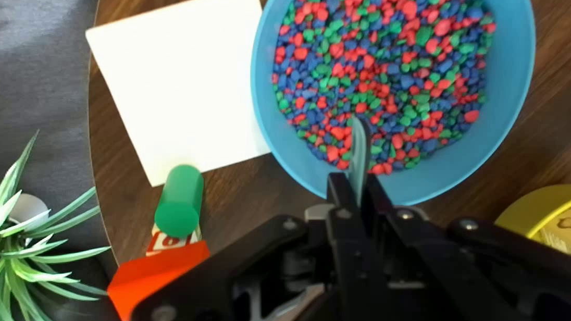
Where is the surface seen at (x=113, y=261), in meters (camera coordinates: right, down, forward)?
(-0.458, 0.270, 1.015)

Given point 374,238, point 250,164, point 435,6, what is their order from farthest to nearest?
1. point 250,164
2. point 435,6
3. point 374,238

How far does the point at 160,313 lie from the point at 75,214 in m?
0.941

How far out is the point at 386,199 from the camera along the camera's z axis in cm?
14.3

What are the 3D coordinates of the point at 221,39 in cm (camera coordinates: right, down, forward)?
(-4.6, -8.7, 27.4)

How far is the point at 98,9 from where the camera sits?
26.0 cm

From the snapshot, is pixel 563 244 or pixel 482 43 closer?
pixel 482 43

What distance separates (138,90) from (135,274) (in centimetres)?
13.1

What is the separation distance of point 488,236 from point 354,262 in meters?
0.048

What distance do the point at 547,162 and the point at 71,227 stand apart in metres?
0.982

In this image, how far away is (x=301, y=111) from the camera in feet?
0.871

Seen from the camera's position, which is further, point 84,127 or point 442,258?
point 84,127

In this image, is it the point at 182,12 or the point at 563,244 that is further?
the point at 563,244

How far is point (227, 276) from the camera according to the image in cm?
9.6

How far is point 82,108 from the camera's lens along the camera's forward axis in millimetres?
886

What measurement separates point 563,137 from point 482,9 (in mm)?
165

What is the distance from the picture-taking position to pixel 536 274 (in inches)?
3.99

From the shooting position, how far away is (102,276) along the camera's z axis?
0.993 m

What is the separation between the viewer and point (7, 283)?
0.798m

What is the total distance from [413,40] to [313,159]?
0.336ft

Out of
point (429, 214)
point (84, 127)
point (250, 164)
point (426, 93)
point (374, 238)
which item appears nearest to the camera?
point (374, 238)

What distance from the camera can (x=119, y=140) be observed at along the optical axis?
29.2 cm

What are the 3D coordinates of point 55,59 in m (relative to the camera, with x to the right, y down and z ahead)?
(-0.510, -0.224, 0.842)
